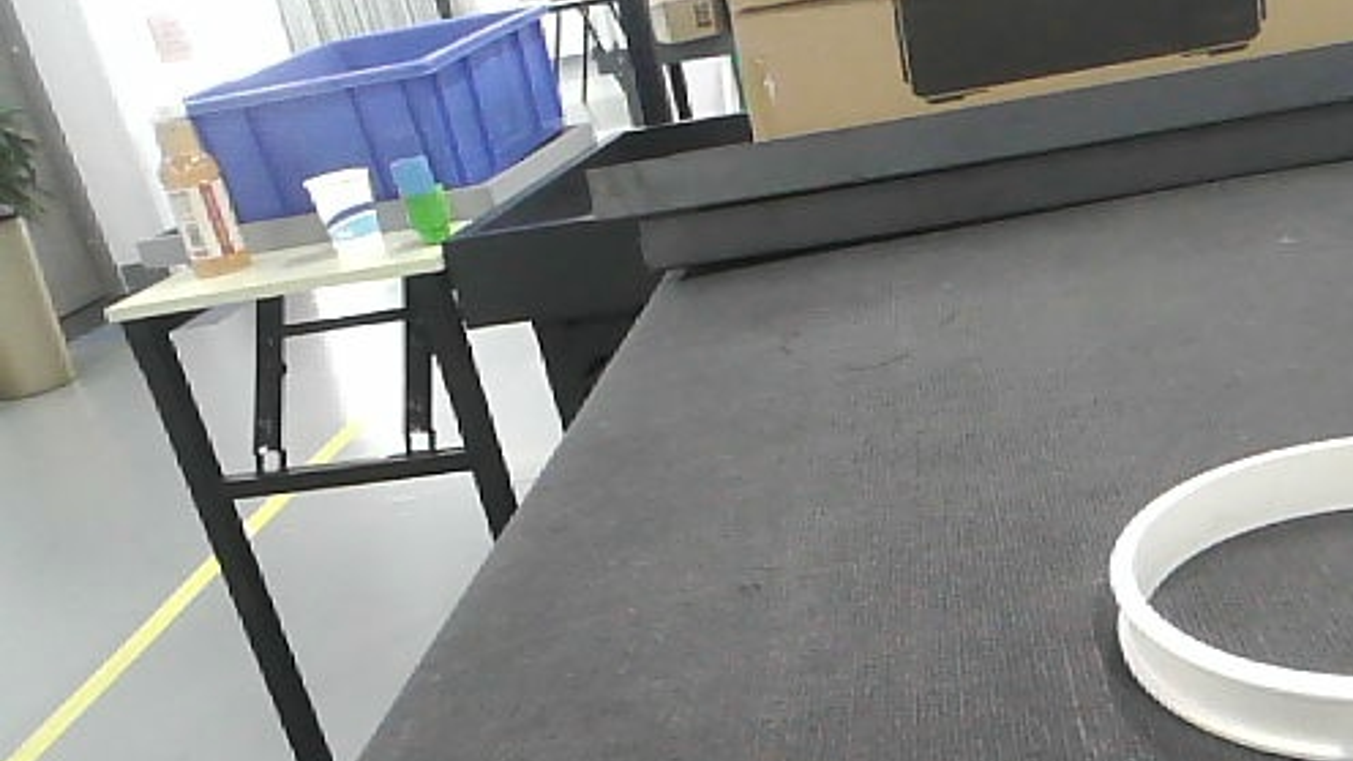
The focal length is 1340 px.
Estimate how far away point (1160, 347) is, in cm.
66.9
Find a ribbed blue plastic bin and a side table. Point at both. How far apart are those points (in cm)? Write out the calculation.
Ribbed blue plastic bin: pixel (383, 85), depth ≈ 164.8 cm
Side table: pixel (274, 285), depth ≈ 158.5 cm
Offset in the image plane ≈ 27.5 cm
Depth offset = 164.8 − 158.5 = 6.3 cm
Distance = √(offset in the image plane² + depth offset²) = √(27.5² + 6.3²) = 28.2 cm
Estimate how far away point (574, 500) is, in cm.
63.8
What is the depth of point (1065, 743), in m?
0.381
